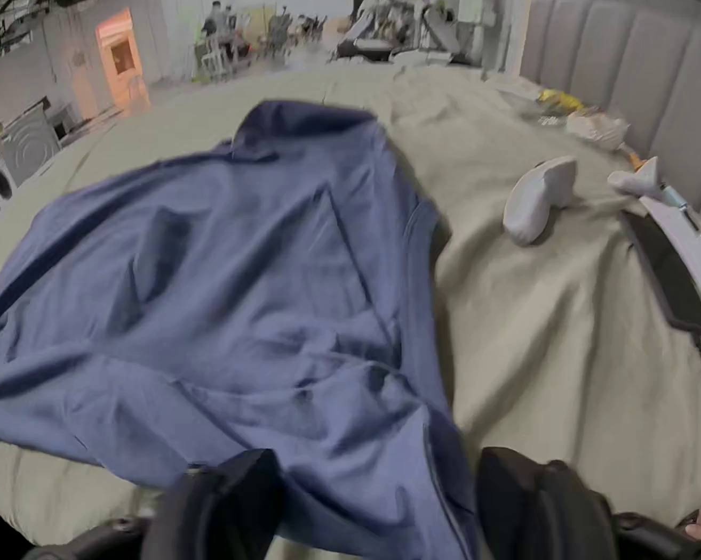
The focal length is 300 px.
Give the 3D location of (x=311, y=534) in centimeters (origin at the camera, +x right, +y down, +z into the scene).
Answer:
(-2.3, 12.3, 11.2)

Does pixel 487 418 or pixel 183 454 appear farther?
pixel 183 454

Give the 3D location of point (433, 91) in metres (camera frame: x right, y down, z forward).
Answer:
(0.155, -0.386, 0.526)

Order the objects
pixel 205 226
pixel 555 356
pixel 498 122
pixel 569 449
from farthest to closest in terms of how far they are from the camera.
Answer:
1. pixel 498 122
2. pixel 205 226
3. pixel 555 356
4. pixel 569 449

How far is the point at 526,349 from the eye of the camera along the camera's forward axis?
0.492ft

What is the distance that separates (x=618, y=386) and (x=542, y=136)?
404 millimetres

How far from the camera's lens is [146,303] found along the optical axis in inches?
7.89

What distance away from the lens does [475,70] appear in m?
0.778

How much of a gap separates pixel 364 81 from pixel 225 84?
483mm

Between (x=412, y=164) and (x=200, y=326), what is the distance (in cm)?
25.1

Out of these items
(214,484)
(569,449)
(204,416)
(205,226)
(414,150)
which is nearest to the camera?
(214,484)

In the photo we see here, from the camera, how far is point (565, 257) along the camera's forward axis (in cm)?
20.3

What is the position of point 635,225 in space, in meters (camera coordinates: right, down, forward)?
(0.305, -0.074, 0.230)

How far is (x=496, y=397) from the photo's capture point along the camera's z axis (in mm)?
134

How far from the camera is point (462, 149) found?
0.329 metres

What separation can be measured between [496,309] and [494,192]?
0.145 metres

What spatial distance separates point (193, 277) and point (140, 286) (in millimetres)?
51

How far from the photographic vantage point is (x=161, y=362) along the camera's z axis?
0.540ft

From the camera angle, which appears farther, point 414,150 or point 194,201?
point 414,150

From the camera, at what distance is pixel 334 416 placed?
164 mm

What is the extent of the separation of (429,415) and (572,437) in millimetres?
82

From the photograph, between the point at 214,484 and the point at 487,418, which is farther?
the point at 487,418

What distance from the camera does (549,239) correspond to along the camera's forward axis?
0.219m
